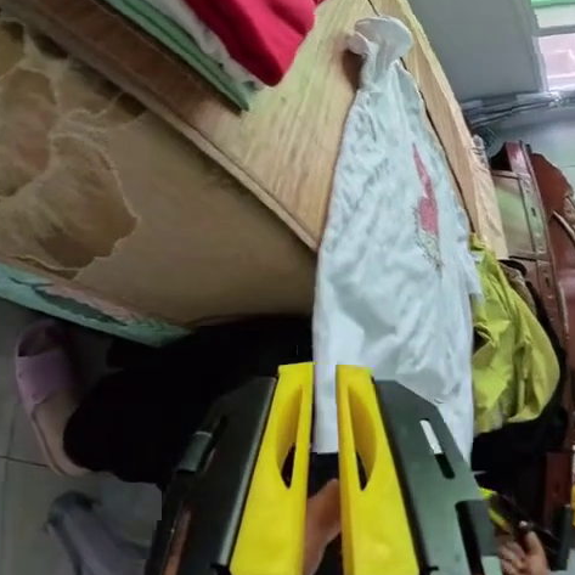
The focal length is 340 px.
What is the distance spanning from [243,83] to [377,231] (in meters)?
0.265

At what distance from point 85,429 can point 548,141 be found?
134.18 inches

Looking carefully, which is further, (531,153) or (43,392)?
(531,153)

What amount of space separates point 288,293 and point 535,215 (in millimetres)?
2225

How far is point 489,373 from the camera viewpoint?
92.1 centimetres

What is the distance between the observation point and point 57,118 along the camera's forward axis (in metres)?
0.190

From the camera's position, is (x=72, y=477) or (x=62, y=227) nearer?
(x=62, y=227)

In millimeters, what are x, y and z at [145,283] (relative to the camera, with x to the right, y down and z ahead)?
(-135, -8, 318)

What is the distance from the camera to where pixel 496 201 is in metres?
2.028

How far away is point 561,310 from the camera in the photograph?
1.513 m

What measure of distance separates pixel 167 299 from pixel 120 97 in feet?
0.654

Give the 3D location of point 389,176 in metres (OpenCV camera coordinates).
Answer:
(0.165, -0.191, 0.558)

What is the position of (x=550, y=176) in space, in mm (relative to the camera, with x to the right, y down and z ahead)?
(1857, -934, 2046)

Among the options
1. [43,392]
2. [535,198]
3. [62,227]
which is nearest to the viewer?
[62,227]

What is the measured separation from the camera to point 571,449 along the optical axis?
117.8 centimetres

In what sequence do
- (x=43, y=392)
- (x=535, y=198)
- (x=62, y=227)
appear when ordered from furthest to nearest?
(x=535, y=198), (x=43, y=392), (x=62, y=227)

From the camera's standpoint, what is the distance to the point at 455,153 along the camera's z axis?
1.304 meters

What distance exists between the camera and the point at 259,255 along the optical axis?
0.314m

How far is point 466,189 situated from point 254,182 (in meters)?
1.369

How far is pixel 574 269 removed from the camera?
1652 millimetres

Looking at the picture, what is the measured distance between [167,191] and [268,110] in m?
0.132

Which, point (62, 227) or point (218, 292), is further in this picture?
point (218, 292)

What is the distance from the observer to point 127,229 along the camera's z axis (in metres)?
0.262
